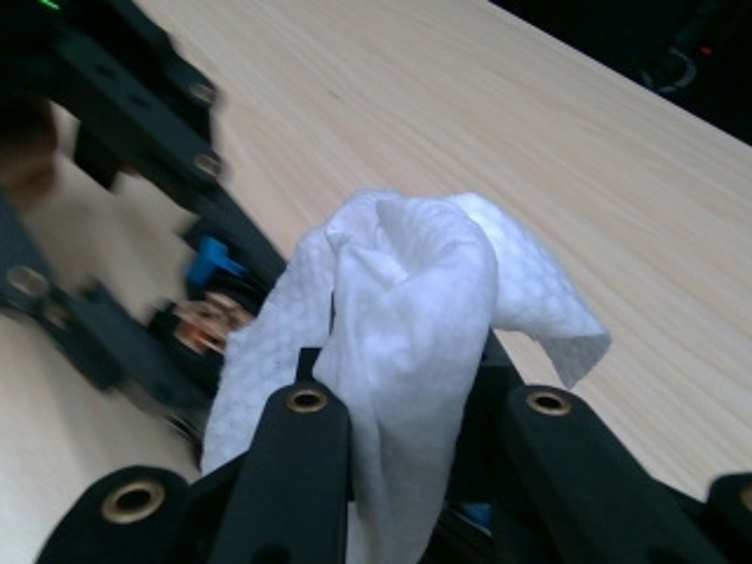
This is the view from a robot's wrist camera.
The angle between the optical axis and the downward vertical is 44°.
